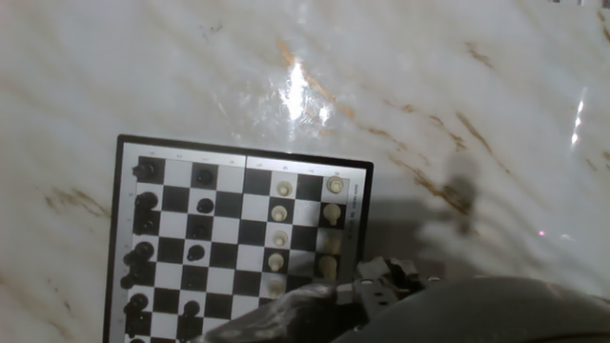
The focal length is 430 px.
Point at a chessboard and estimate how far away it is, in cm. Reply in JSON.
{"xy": [240, 219], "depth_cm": 37.3}
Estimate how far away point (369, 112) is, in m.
0.383
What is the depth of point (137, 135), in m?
0.368
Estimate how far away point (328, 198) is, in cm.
37.2
